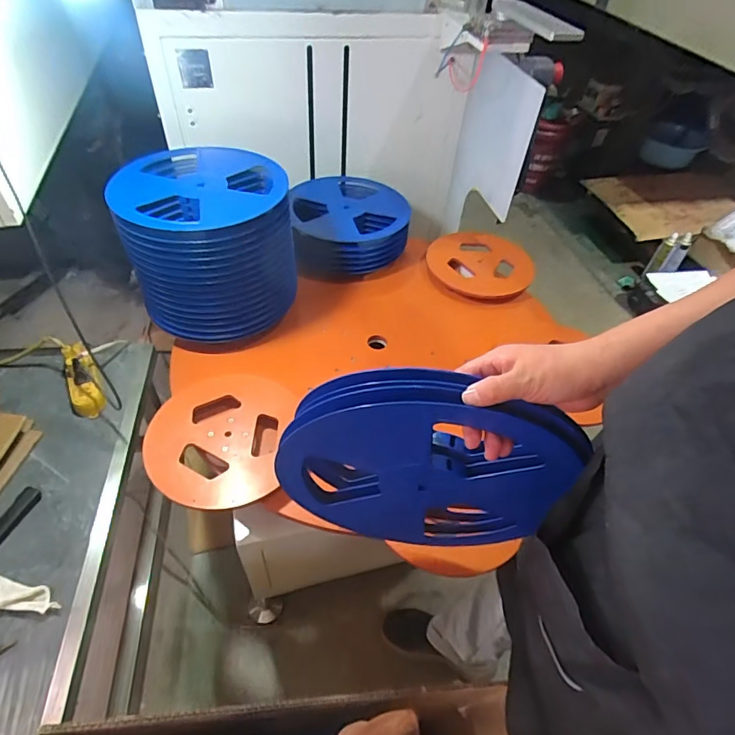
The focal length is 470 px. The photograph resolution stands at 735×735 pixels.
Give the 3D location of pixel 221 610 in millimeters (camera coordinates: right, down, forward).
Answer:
(-343, 571, 1110)

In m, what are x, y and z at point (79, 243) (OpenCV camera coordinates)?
(-0.965, -0.415, 1.589)

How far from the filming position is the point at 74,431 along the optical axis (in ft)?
2.894

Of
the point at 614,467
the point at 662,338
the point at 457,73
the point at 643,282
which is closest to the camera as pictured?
the point at 614,467

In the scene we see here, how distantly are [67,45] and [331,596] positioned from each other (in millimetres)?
1311

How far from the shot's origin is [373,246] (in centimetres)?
110.0

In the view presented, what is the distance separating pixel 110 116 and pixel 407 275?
2.656ft

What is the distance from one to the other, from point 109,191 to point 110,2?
1.269ft

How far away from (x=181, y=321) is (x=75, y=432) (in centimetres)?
28.3

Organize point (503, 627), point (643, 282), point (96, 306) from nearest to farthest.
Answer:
point (503, 627) < point (96, 306) < point (643, 282)

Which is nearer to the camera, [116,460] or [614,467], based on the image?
[614,467]

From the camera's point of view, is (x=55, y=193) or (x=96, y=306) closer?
(x=55, y=193)

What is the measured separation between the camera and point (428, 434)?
1.395 ft

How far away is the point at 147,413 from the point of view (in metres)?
1.090

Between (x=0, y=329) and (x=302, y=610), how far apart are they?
1390 mm

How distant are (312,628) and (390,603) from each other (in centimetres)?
18.6

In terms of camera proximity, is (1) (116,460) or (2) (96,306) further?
(2) (96,306)

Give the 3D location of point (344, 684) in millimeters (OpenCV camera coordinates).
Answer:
(-52, 692, 1030)

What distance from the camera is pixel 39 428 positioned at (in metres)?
0.883

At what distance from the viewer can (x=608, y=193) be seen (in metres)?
2.355

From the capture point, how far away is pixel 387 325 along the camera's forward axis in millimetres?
1070

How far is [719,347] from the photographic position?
0.771 ft

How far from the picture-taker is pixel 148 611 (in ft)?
3.477
